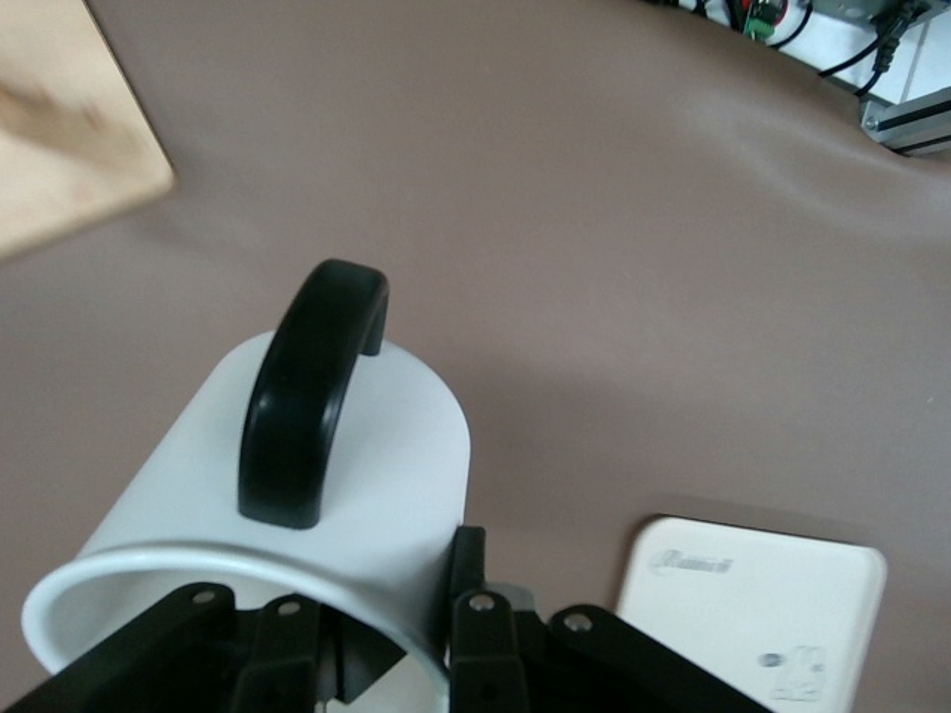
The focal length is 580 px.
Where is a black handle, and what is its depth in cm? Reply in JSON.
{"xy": [335, 320], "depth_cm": 11.5}
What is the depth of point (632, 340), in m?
0.532
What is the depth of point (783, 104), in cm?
54.2
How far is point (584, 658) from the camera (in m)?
0.102
